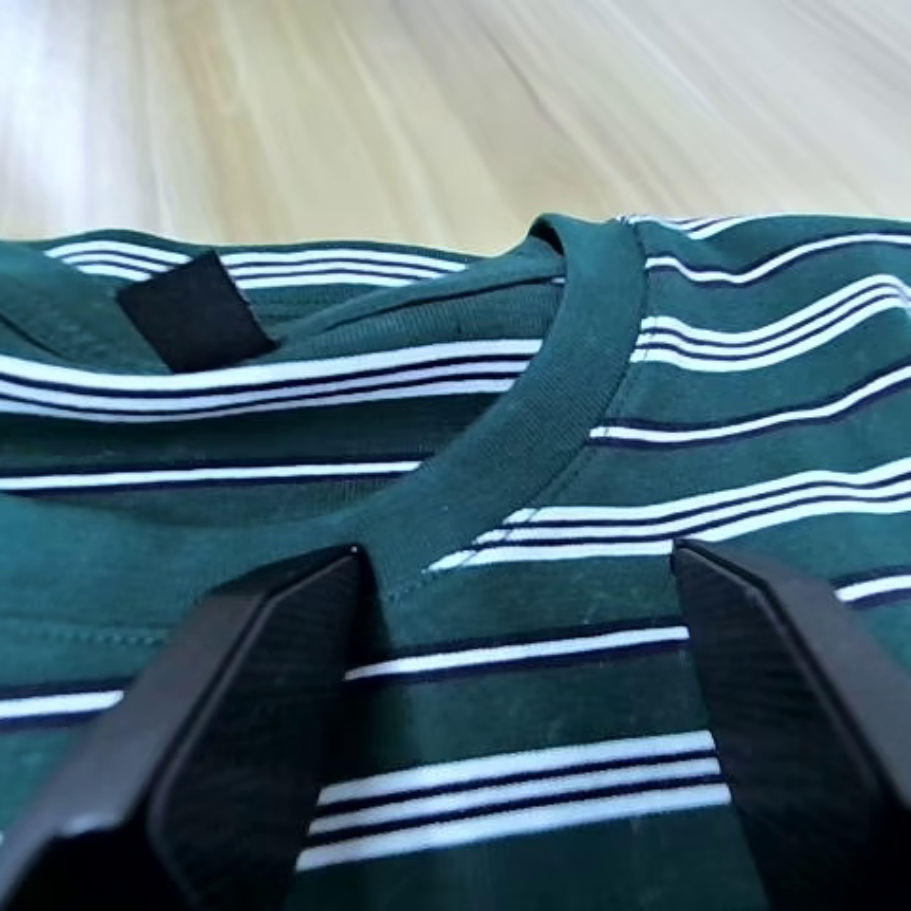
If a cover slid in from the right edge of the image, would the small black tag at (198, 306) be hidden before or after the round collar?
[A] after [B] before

A

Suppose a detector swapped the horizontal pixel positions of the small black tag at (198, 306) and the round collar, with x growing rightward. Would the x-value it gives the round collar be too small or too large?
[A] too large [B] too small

B

